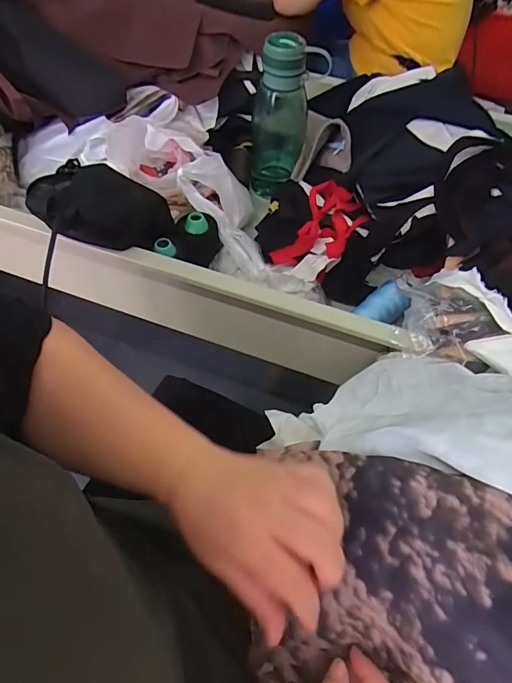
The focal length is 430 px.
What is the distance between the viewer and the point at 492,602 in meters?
0.253

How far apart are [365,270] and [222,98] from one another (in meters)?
0.402

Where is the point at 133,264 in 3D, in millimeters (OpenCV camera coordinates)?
(-151, -96, 533)

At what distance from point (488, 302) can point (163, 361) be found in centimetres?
52.0

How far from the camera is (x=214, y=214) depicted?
0.637 m

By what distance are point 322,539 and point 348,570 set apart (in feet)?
0.183

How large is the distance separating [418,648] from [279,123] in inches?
31.27

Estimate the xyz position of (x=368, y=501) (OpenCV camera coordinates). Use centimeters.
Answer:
(7.9, 11.3, 29.7)

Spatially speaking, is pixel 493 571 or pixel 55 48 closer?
pixel 493 571

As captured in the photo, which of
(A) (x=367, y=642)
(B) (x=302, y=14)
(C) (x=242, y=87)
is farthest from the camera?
(B) (x=302, y=14)

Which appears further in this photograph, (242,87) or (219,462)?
(242,87)

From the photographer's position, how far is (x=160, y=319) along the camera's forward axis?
652 millimetres

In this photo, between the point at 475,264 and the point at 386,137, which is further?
the point at 386,137

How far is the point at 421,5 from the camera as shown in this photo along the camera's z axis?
3.450 ft

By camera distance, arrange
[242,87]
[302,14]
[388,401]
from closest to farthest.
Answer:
[388,401] < [242,87] < [302,14]

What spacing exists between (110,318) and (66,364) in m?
0.401

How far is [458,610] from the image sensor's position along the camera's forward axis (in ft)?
0.844

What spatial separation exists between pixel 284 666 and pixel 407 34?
135.3 centimetres

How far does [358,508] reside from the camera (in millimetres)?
298

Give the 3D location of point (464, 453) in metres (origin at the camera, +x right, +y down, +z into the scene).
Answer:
(0.147, 0.079, 0.298)

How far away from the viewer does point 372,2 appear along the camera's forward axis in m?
1.011

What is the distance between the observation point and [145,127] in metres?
0.650

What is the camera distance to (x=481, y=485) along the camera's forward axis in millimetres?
286
